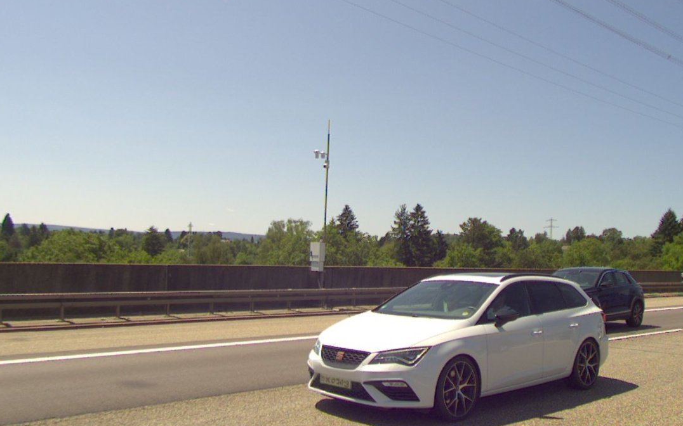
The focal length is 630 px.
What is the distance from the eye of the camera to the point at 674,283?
3646 centimetres

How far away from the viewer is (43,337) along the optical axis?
12.3 metres

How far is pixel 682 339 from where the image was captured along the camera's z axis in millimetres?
13327

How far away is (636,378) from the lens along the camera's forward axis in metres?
8.50

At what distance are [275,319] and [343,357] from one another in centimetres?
1108

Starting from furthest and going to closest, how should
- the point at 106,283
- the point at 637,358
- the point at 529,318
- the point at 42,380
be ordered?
1. the point at 106,283
2. the point at 637,358
3. the point at 42,380
4. the point at 529,318

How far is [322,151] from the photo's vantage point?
815 inches

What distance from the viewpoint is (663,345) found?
39.9 feet

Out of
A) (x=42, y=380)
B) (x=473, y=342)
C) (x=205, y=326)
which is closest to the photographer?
(x=473, y=342)

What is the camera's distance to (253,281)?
19.1 metres

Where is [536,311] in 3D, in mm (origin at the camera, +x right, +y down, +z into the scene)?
(2213, 1082, 7166)

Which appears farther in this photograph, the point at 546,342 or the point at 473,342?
the point at 546,342

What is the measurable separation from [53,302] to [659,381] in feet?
40.2

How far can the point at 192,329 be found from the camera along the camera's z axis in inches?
554

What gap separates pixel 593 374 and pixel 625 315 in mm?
9127

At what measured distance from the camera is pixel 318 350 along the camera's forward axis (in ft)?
21.7

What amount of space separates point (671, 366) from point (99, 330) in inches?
442

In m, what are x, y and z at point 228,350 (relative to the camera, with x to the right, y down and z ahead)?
(-1.96, 2.27, 10.62)

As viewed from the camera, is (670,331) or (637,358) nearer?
(637,358)

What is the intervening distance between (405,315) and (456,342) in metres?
0.83

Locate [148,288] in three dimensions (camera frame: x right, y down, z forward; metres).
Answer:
(-5.25, 1.95, 16.91)

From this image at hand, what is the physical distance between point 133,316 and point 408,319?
1116 cm

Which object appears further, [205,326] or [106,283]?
[106,283]
